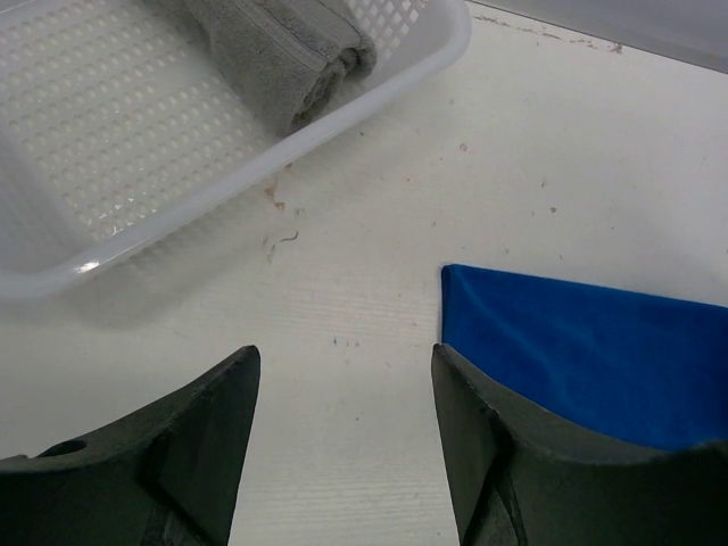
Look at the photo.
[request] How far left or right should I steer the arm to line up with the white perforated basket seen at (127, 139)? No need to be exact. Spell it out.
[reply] Seven inches to the left
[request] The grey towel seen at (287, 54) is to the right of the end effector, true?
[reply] No
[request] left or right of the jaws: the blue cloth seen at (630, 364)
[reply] Right
